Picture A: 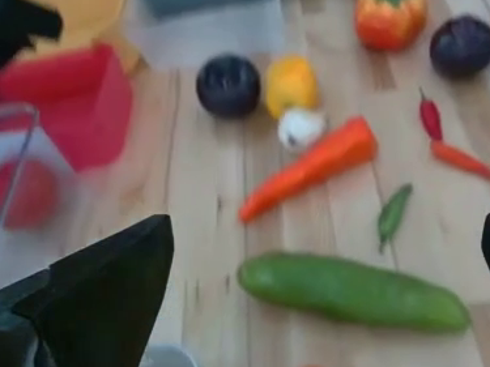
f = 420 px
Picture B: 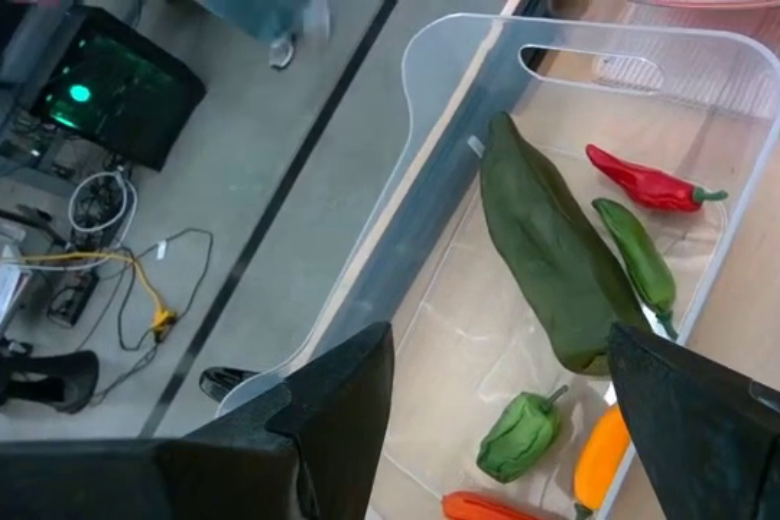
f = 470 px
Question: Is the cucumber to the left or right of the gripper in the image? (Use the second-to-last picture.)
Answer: right

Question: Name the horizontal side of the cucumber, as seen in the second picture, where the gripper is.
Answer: left

